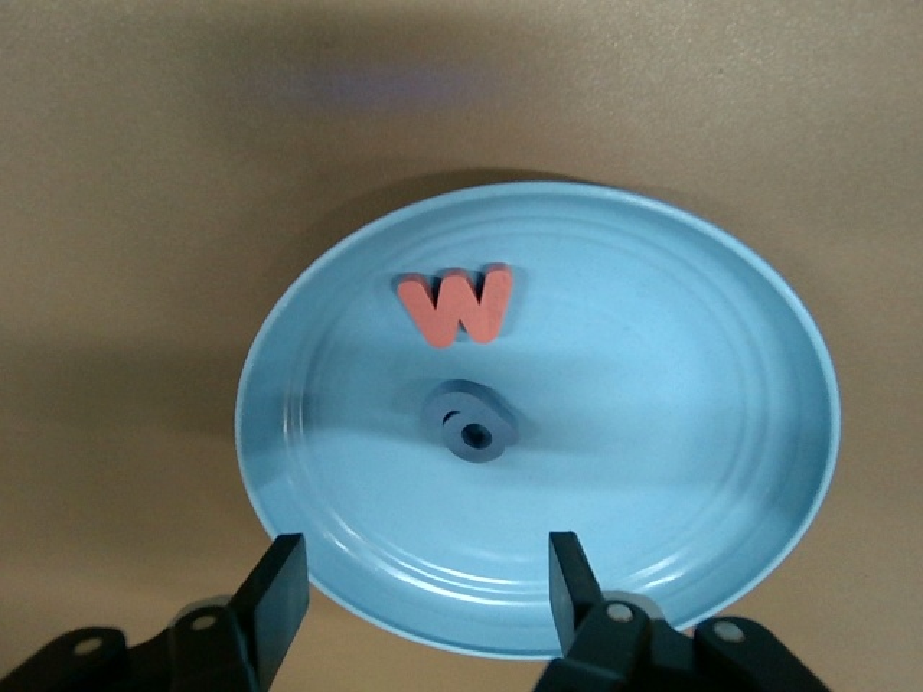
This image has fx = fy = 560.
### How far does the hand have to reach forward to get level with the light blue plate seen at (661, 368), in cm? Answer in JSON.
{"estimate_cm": 3.1}

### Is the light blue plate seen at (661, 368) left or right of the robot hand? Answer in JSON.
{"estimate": "right"}

